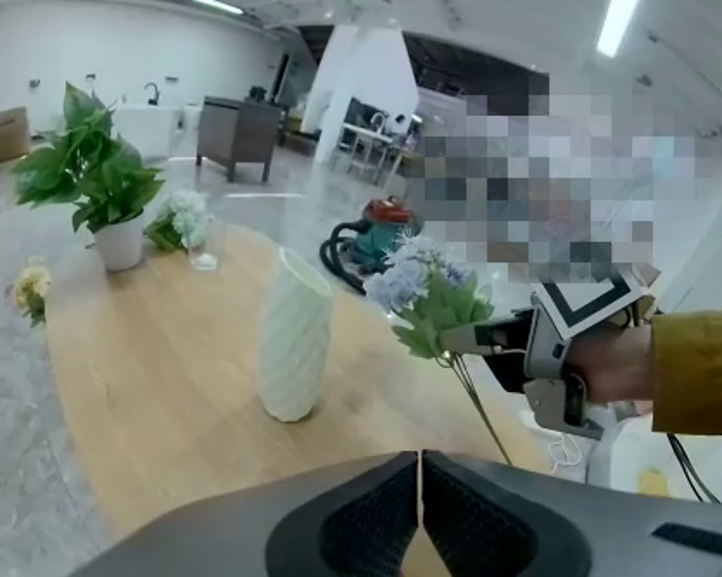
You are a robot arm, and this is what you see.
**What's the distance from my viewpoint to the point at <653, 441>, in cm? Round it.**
61 cm

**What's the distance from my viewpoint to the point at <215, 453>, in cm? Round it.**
25 cm

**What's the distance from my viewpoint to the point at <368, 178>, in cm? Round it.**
449 cm

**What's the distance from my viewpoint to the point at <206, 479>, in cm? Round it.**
22 cm

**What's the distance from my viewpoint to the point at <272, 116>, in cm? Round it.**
242 cm

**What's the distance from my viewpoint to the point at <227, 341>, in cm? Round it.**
38 cm

